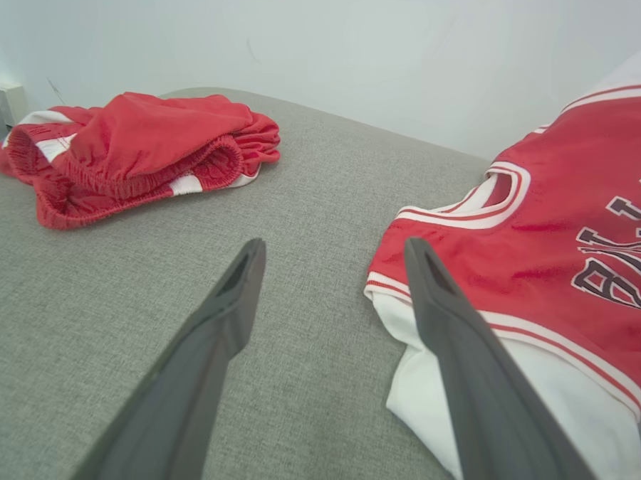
* **the garment at pixel (120, 155) width, estimated:** 7 cm
* **distance camera to the garment at pixel (120, 155):** 21 cm
* **approx. length of the garment at pixel (120, 155):** 19 cm
